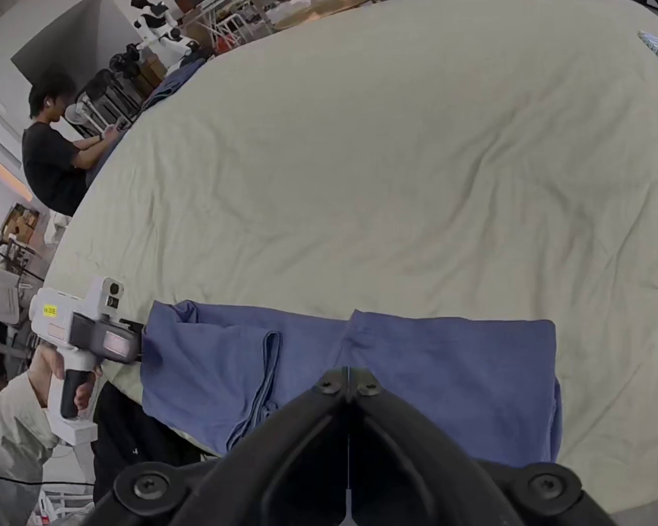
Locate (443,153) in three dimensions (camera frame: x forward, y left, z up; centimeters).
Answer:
(29.7, -13.2, 12.6)

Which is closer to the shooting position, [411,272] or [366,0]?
[411,272]

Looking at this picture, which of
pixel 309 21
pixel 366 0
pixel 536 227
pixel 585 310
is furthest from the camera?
pixel 366 0

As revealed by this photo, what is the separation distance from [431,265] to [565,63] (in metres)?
0.424

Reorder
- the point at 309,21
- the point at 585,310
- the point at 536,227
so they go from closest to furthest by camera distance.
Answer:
the point at 585,310 < the point at 536,227 < the point at 309,21

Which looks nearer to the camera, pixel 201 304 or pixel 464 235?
pixel 464 235

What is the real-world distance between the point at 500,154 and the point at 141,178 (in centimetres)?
74.8

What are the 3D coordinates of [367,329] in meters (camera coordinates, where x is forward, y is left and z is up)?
(0.232, -0.031, -0.055)

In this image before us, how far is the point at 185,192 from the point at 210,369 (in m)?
0.347

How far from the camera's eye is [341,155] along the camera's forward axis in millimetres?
359

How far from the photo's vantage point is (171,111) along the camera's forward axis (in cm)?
76.8

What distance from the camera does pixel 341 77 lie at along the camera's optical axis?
45.8 centimetres

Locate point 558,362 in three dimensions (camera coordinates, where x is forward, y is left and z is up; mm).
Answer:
(171, -180, -83)

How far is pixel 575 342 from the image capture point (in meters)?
0.169

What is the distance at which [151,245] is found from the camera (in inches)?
17.39

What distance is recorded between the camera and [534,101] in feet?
0.888

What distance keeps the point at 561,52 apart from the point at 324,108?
0.439m

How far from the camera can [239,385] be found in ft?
0.797

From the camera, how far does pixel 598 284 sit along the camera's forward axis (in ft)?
0.570

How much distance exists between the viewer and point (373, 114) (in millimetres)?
375

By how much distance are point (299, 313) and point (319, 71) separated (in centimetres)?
49.5

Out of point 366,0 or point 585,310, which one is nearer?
point 585,310

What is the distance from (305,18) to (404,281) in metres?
1.772
